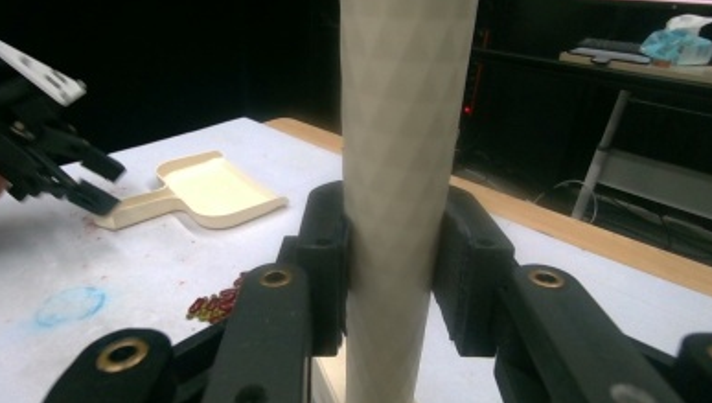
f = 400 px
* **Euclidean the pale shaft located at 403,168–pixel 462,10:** 0.028m
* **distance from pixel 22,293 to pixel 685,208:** 1.770m
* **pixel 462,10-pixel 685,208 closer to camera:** pixel 462,10
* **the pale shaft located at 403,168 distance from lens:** 0.075m
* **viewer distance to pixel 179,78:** 1.244m
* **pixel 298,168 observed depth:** 0.571m
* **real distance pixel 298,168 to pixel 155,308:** 0.291m
